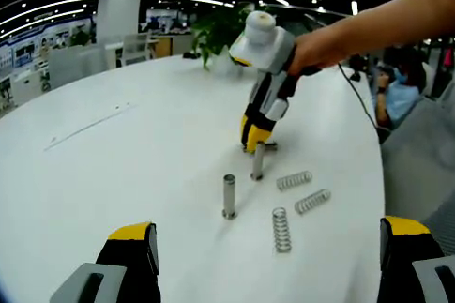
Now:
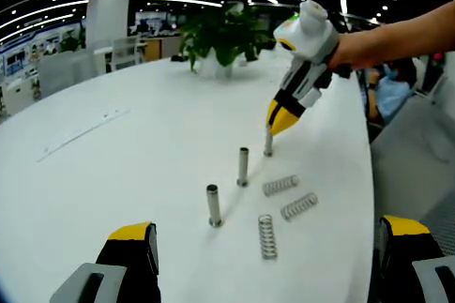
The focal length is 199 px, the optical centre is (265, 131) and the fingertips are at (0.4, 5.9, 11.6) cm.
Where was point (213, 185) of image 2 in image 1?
[230, 175]
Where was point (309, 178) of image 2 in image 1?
[322, 174]
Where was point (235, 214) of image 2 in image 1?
[248, 207]
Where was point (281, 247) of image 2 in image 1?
[295, 240]
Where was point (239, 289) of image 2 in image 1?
[251, 282]
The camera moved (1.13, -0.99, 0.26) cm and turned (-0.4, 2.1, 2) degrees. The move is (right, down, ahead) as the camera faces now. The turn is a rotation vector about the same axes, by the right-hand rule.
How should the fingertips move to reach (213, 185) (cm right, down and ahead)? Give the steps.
Same point in image 1: (230, 175)
Lens distortion: too large to triangulate
Depth by eye ≈ 18.8 cm
Right of the camera ≈ -5.2 cm
Down from the camera ≈ 5.3 cm
From the fingertips = (right, down, depth) - fingertips = (-5.2, 5.3, 18.8) - (0.4, 5.9, 11.6) = (-5.6, -0.6, 7.2) cm
If I closed now, would that point be between the fingertips? no
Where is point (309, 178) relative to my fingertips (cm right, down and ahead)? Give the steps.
Same point in image 1: (322, 174)
Lens distortion: small
With the camera's turn undone = (322, 174) rotated by (0.4, -2.1, -2) degrees = (316, 170)
Parallax in y = 170 - 178 = -8 px, too small to triangulate
Depth by eye ≈ 30.2 cm
Right of the camera ≈ 6.9 cm
Down from the camera ≈ 7.4 cm
From the fingertips = (right, down, depth) - fingertips = (6.9, 7.4, 30.2) - (0.4, 5.9, 11.6) = (6.5, 1.5, 18.6) cm
If I closed now, would that point be between the fingertips? no
